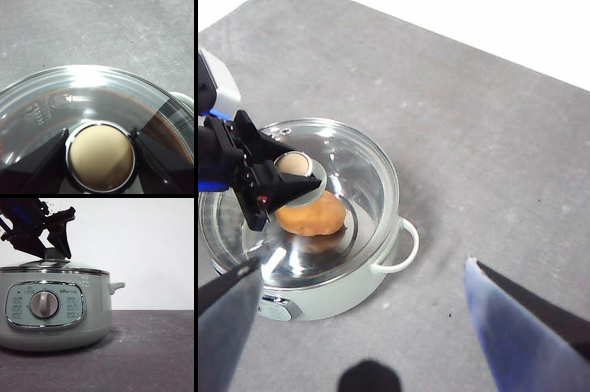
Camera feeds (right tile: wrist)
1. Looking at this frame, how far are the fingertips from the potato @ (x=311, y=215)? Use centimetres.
Approx. 33.8 centimetres.
